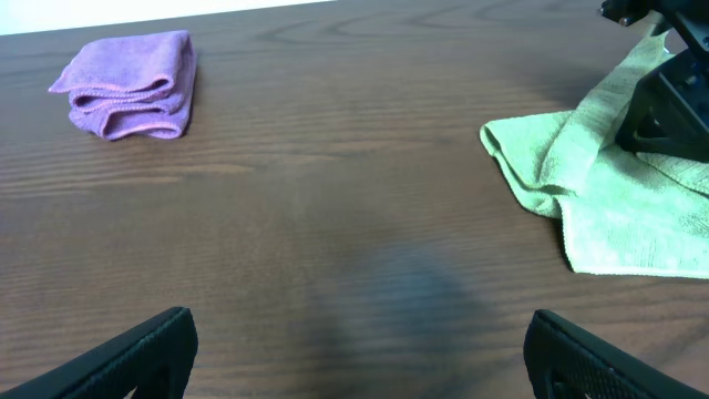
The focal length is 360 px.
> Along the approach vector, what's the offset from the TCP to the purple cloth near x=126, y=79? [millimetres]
278 mm from the fingertips.
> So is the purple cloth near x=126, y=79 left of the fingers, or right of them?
My answer: left.
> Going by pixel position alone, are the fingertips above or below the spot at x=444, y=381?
The fingertips appear above the spot at x=444, y=381 in the camera image.
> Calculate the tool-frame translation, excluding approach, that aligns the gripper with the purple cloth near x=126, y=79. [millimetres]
Shift 216 mm left and 27 mm up.
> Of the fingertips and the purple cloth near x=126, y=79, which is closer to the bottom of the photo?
The fingertips are closer to the bottom edge than the purple cloth near x=126, y=79.
